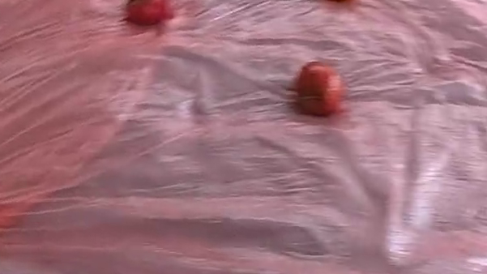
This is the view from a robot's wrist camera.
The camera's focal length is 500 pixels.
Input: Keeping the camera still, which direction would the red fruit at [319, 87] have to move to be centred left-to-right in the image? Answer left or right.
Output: left
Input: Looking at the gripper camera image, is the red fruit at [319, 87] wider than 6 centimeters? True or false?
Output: false
